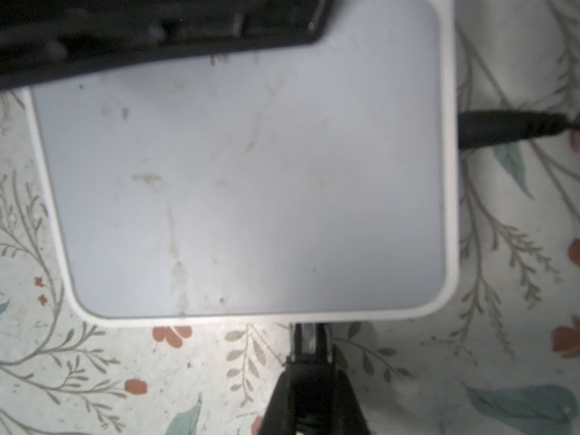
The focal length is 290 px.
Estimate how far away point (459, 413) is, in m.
0.093
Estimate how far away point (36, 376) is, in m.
0.114
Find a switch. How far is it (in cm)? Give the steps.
Pixel: (247, 160)
Edge pixels: (35, 159), (457, 145)
Apparent span = √((457 − 35)² + (159 − 145)²) = 422 px
Real span ≈ 10.8 cm
Distance from the camera = focal length × real span ÷ apparent span = 290 × 10.8 ÷ 422 = 7.4 cm
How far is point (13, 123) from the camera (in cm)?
9.8
